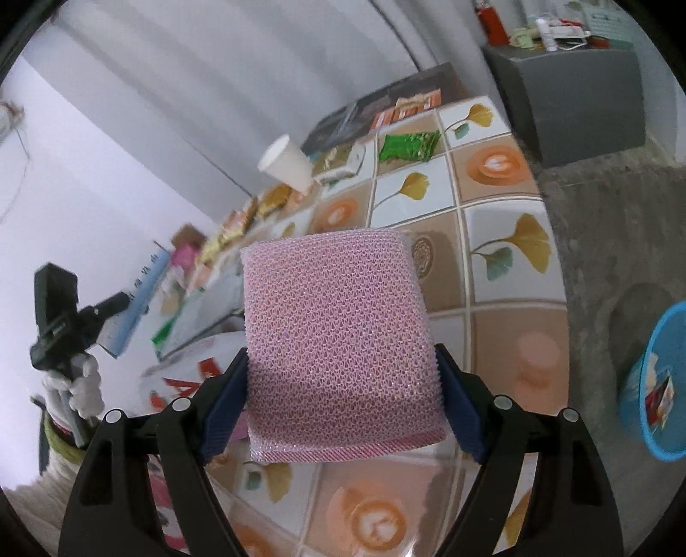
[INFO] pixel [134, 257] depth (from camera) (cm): 139.0
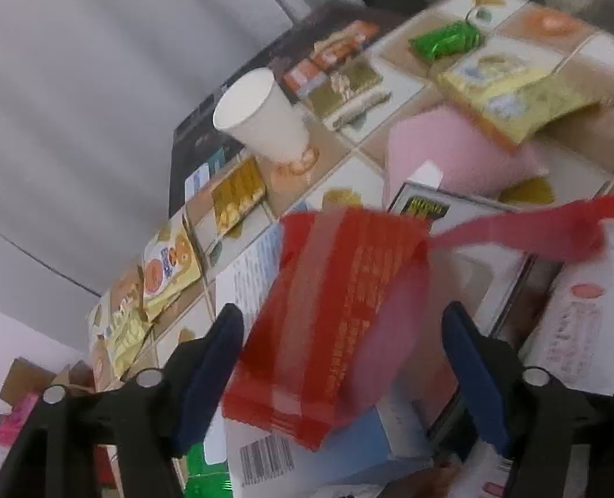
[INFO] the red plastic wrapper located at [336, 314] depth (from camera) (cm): 10.9
